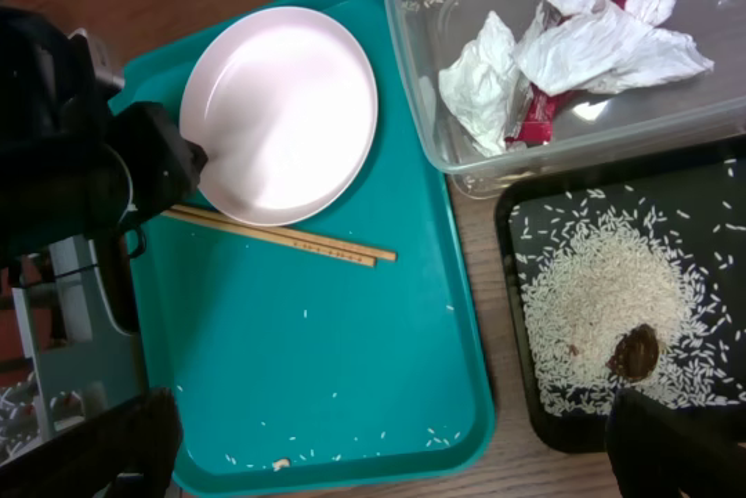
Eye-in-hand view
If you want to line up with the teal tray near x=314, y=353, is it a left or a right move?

left

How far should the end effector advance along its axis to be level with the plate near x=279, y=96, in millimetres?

346 millimetres

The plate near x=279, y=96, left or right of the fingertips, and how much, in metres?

left: 0.102 metres

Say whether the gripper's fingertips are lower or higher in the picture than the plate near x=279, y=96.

lower

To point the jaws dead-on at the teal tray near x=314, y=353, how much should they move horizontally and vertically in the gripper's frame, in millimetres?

left: 68 millimetres / down: 172 millimetres

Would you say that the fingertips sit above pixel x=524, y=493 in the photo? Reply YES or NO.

YES

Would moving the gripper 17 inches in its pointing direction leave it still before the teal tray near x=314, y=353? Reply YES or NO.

NO

